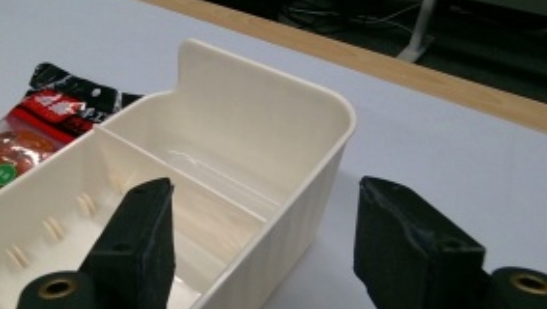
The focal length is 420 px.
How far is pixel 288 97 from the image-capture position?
23.3 centimetres

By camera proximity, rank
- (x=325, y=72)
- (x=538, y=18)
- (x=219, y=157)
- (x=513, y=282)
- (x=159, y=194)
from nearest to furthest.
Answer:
(x=513, y=282) → (x=159, y=194) → (x=219, y=157) → (x=325, y=72) → (x=538, y=18)

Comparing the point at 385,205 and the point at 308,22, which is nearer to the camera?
the point at 385,205

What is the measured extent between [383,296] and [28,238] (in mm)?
214

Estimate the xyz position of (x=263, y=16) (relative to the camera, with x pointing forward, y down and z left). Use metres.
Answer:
(1.811, -0.581, 0.045)

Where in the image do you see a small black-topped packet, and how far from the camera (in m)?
(2,145), 0.274 m

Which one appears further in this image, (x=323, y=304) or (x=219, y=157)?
(x=219, y=157)

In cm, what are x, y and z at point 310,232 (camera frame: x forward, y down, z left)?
(23.0, 4.3, -2.0)

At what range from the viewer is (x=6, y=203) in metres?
0.209

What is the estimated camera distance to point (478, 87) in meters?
0.423

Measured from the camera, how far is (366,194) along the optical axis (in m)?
0.095

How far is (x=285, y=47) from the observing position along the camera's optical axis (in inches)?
17.87

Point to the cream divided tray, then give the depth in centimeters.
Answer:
(246, 130), 26.3 centimeters

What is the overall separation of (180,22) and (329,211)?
29.5cm

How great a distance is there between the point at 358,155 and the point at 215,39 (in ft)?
0.682

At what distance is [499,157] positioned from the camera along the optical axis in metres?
0.329

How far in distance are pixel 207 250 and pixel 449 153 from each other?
19.8 centimetres

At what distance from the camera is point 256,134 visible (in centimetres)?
26.0

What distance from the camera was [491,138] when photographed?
1.131 feet
